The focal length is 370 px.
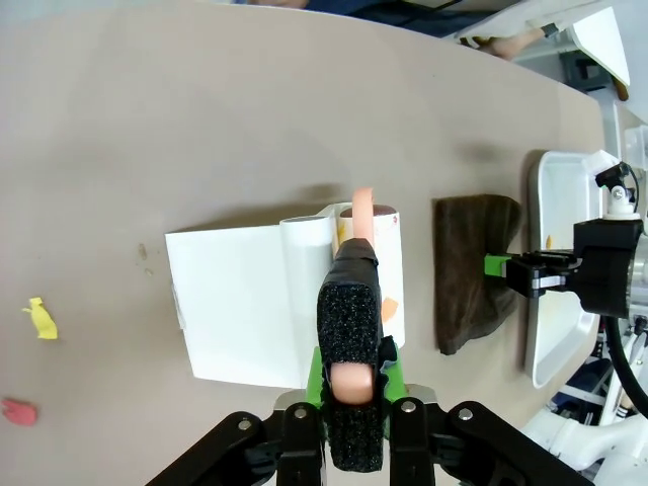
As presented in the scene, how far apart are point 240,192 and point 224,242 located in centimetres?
5.2

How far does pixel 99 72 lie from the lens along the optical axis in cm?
18.7

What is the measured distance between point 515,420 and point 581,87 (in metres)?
3.404

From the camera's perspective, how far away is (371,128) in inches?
11.86

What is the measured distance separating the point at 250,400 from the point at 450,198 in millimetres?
268

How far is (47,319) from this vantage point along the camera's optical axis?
0.187 metres

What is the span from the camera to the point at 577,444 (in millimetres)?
611

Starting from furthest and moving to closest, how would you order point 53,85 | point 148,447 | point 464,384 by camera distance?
point 464,384
point 148,447
point 53,85

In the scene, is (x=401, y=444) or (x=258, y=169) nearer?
(x=401, y=444)

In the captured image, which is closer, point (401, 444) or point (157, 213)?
point (401, 444)

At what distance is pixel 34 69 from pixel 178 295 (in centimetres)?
18.5

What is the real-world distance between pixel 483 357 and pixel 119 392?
1.352ft

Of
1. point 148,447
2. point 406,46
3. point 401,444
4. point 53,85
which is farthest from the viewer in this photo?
point 406,46

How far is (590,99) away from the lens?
23.82 inches

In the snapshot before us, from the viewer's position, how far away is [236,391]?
10.32 inches

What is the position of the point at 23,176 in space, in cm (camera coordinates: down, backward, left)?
(-4.5, -17.1, 18.7)

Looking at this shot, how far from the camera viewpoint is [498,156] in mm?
404

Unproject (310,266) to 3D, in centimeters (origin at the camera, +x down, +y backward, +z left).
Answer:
(0.9, -18.5, 0.7)

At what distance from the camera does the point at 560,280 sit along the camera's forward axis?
0.290 metres

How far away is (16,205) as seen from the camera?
170 millimetres

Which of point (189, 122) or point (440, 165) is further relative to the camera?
point (440, 165)

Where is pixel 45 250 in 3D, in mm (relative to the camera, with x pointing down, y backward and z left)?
(1, -183, 175)

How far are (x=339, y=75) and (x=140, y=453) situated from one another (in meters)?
0.340
